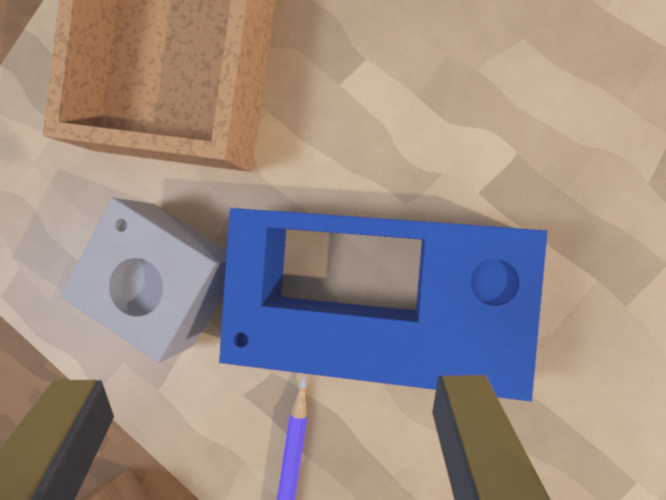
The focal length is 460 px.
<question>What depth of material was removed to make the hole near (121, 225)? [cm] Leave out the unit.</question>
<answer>0.3</answer>
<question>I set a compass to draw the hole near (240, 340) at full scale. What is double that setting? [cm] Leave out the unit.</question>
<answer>0.7</answer>
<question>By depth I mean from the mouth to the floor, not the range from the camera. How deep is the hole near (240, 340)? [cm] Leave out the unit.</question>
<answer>0.6</answer>
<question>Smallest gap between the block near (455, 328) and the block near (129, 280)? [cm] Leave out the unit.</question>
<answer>0.4</answer>
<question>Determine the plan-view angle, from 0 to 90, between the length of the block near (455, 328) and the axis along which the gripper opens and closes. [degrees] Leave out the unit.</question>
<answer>5</answer>
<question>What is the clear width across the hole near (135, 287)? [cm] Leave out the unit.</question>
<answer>2.8</answer>
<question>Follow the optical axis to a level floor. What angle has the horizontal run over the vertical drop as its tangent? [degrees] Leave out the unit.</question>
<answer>8</answer>
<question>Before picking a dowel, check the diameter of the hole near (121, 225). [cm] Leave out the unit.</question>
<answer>0.6</answer>
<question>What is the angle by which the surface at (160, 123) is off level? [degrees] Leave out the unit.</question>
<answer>0</answer>
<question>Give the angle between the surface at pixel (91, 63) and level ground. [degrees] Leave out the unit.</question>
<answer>90</answer>
